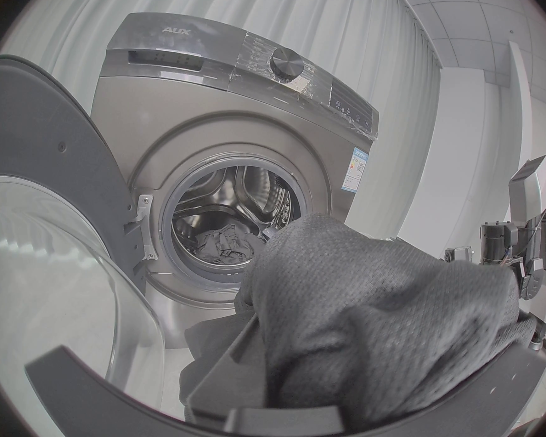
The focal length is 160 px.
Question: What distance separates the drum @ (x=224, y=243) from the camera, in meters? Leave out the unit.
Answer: 0.503

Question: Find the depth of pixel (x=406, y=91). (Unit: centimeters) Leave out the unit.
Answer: 98.6

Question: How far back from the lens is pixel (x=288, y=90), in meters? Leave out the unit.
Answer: 0.234

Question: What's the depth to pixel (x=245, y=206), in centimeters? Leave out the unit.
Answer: 62.2

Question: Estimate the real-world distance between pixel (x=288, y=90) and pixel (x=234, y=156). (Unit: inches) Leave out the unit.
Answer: 5.8

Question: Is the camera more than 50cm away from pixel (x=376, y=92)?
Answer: Yes

